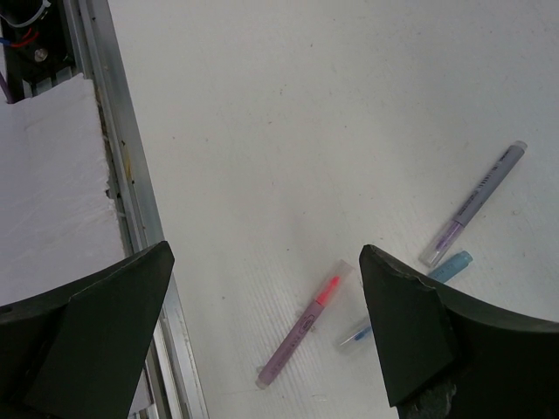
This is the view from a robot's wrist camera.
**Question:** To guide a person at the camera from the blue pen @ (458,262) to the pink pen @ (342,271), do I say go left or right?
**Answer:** Left

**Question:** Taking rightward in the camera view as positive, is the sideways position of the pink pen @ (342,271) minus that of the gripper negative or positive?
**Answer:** Positive

